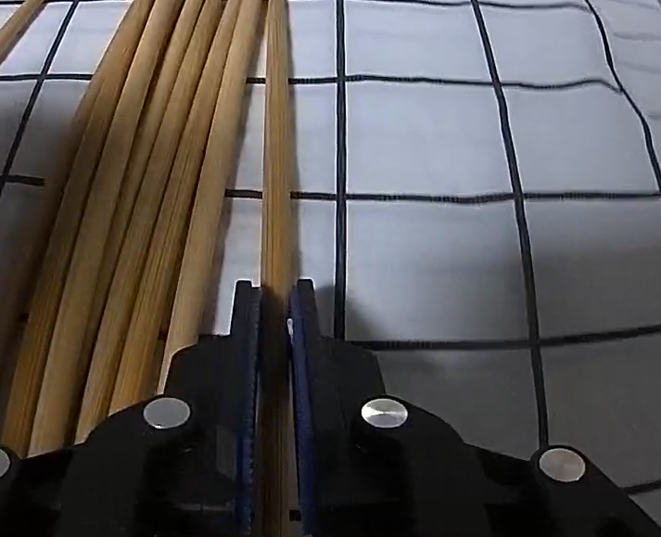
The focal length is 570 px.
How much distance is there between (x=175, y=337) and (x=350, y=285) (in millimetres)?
42

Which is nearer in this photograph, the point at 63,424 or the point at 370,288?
the point at 63,424

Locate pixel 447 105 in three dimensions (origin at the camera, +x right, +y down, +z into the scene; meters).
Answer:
(0.034, -0.046, 0.156)

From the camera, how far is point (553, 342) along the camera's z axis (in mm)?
130

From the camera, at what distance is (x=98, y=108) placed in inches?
5.81

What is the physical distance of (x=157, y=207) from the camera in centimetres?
13.6

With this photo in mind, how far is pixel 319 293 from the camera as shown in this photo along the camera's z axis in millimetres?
134

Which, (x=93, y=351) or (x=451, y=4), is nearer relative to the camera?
(x=93, y=351)

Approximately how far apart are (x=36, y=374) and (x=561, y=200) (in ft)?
0.45

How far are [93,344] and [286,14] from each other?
0.384ft

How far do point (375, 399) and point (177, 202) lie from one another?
0.256 feet

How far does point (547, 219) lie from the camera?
14.2cm

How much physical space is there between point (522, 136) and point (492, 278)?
0.04 m

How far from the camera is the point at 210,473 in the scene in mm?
70

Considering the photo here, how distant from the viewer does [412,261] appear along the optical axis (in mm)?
138

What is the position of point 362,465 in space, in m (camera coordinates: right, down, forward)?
(0.005, 0.027, 0.074)

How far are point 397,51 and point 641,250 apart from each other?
9.3 cm

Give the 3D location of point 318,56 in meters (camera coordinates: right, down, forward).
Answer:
(-0.003, -0.063, 0.162)

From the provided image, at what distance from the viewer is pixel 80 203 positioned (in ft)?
0.44

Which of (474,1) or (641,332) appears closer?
(641,332)

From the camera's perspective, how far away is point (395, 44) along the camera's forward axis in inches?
6.50

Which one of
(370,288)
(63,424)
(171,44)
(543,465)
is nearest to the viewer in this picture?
(543,465)

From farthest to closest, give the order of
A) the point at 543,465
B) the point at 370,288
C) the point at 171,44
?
the point at 171,44 → the point at 370,288 → the point at 543,465
